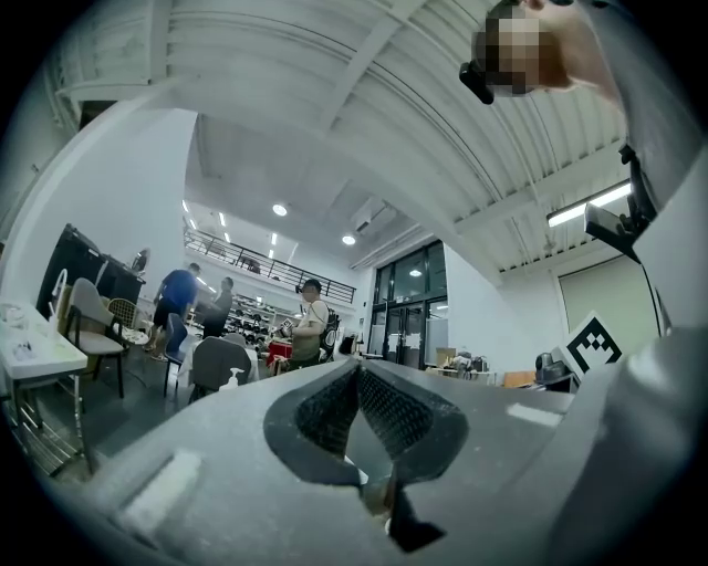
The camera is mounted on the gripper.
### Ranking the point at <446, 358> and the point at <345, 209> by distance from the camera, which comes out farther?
point at <345, 209>

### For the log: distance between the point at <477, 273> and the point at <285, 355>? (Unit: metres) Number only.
4.28

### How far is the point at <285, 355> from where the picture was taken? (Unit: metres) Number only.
2.64

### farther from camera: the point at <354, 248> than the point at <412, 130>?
Yes.

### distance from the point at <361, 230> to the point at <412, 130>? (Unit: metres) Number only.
4.38

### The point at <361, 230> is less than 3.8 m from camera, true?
No.

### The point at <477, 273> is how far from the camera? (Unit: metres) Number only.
3.32

